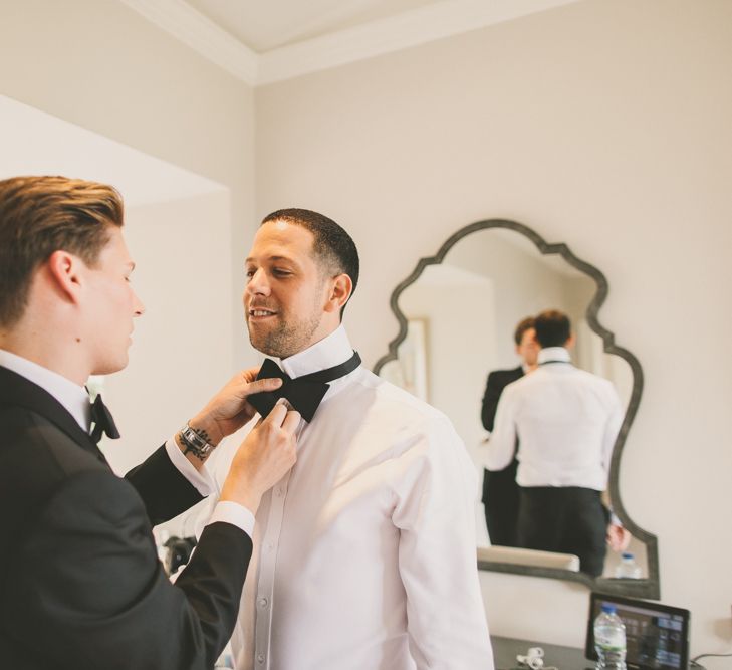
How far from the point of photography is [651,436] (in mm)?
2250

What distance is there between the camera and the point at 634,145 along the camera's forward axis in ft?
7.59

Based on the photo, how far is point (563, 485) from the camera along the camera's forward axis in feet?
7.70

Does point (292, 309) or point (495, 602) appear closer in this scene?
point (292, 309)

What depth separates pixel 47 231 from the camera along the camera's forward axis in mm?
982

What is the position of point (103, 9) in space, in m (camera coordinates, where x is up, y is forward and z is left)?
(1.11, 2.33, 0.89)

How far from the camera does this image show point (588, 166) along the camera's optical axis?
93.7 inches

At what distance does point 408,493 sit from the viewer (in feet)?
4.43

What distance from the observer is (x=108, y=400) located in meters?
3.15

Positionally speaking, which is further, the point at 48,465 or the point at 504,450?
the point at 504,450

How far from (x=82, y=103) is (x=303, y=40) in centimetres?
105

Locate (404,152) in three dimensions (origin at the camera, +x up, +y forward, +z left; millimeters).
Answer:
(731, 2736, -153)

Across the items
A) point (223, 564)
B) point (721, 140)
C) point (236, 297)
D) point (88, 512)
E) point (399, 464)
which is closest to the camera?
point (88, 512)

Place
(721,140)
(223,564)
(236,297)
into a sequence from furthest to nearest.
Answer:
1. (236,297)
2. (721,140)
3. (223,564)

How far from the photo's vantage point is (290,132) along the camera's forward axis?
119 inches

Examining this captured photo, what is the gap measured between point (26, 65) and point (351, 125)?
1.26m

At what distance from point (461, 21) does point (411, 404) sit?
69.9 inches

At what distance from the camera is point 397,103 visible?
9.05ft

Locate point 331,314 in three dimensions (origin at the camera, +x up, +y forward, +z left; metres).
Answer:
(0.05, 1.57, 0.08)

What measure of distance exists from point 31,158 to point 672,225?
2263 millimetres

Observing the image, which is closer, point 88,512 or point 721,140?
point 88,512

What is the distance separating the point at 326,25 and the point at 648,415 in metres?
1.93

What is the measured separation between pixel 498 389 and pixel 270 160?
1.46 meters
